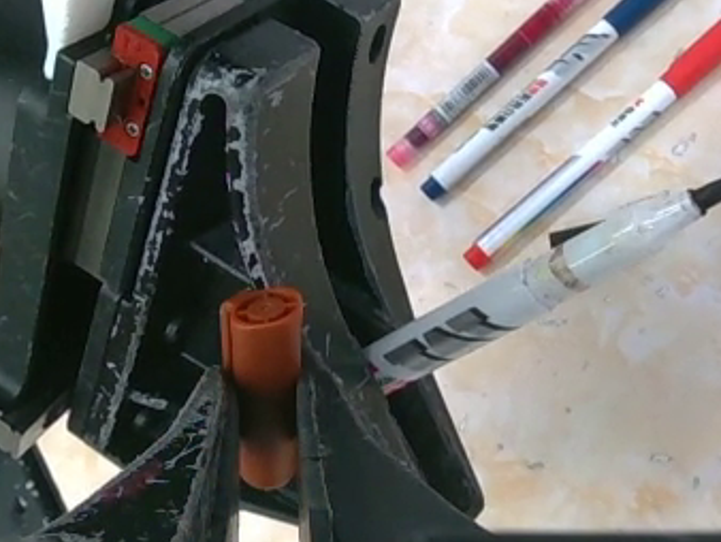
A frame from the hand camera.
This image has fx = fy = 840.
**Question:** Need depth of the point at column 71, row 295 from the camera. (Unit: centimetres)
**Answer:** Looks like 15.0 centimeters.

**Question:** Tell me if the point at column 295, row 80 is beyond 5.2 centimeters from the camera.
**Answer:** Yes.

**Question:** What distance separates the point at column 664, row 43 from the camera? (Unit: centimetres)
**Answer:** Roughly 33.8 centimeters from the viewpoint.

**Question:** Which would the camera see as farther away: the point at column 280, row 156 or the point at column 338, row 86?
**Answer:** The point at column 338, row 86 is farther.

**Question:** Given the point at column 325, row 378 and the point at column 444, row 39, return the one closer to the camera.
**Answer:** The point at column 325, row 378, I think.

